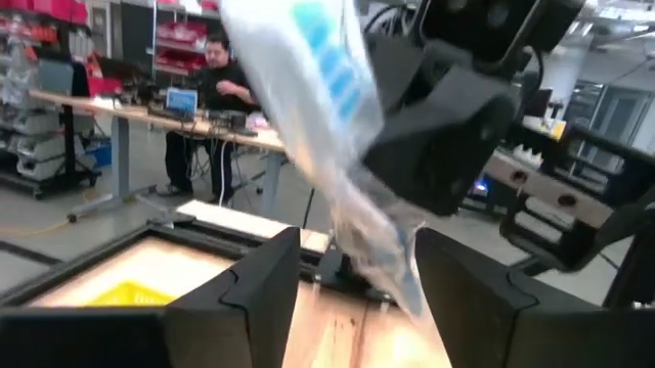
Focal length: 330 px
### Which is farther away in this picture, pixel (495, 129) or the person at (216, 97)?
The person at (216, 97) is the farther one.

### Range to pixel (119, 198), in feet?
Depth: 8.3 feet.

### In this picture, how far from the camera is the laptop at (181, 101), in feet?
7.1 feet from the camera.

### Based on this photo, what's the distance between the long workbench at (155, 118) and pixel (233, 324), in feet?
~7.2 feet

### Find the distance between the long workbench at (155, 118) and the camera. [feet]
I'd estimate 6.4 feet.

